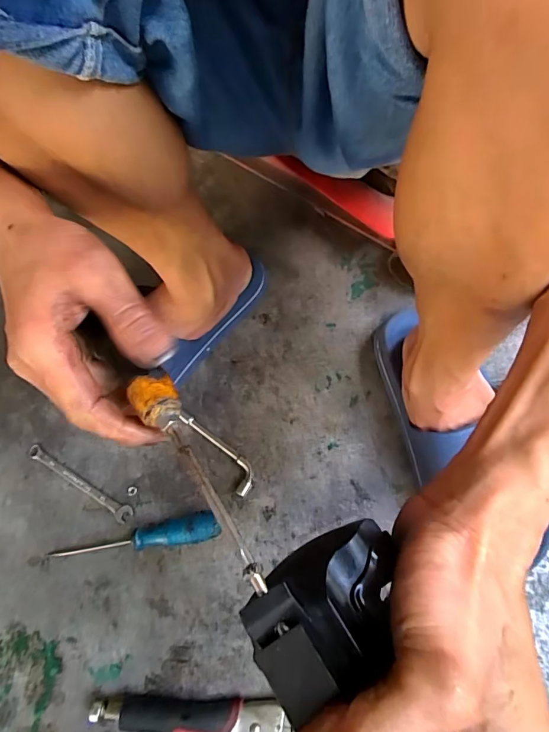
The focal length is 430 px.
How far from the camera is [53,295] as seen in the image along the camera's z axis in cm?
21.4

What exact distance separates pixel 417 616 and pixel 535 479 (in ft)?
0.240

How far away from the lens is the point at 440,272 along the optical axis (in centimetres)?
24.7

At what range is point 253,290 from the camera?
1.738 feet

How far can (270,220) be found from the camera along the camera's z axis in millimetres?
597

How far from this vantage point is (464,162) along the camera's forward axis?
171 millimetres

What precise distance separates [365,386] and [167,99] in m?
0.346

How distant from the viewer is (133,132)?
24.6cm

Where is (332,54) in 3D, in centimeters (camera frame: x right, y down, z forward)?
(3.1, -16.7, 23.0)

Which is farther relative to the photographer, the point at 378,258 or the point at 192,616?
the point at 378,258

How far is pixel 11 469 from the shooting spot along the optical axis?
516mm

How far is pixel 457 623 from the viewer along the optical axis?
149 millimetres

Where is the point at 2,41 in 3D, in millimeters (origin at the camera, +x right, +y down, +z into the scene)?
(-102, -122, 160)

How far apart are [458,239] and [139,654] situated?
47.2 cm

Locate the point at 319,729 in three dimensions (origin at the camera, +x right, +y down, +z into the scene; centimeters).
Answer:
(1.5, 12.0, 14.1)

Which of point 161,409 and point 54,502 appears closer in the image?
point 161,409

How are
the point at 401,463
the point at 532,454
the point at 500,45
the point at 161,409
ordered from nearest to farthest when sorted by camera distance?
the point at 500,45 → the point at 532,454 → the point at 161,409 → the point at 401,463

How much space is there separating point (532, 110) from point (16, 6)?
7.63 inches

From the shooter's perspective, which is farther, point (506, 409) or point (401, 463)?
point (401, 463)

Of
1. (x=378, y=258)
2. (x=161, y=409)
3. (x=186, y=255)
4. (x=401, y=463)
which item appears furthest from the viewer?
(x=378, y=258)

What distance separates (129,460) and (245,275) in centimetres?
25.7

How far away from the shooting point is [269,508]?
0.465m

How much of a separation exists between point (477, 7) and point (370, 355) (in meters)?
0.397
